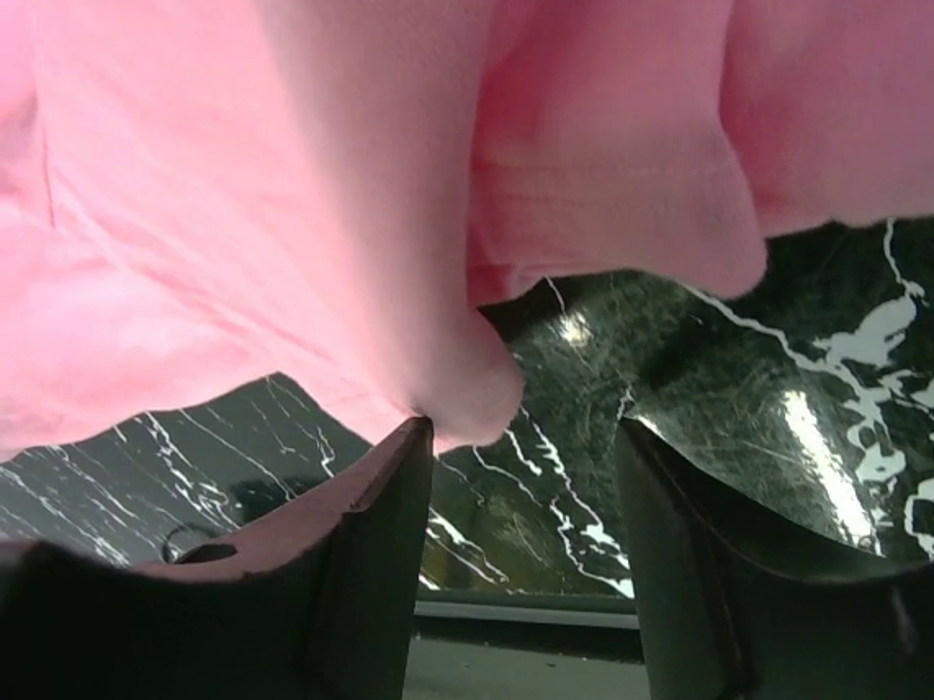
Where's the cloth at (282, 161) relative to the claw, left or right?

left

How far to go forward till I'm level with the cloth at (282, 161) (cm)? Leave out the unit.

3.8

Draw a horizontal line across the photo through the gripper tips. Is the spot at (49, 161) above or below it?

above

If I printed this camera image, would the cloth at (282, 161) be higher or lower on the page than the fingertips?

higher

